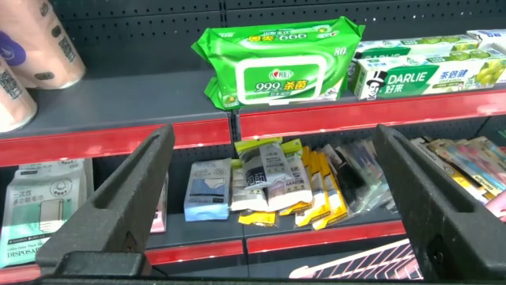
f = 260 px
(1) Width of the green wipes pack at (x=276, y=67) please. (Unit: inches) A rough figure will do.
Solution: That'd be about 4 inches.
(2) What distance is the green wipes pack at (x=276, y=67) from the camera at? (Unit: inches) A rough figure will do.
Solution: Approximately 13 inches.
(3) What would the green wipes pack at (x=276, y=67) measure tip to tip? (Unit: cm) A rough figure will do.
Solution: Maybe 18 centimetres.
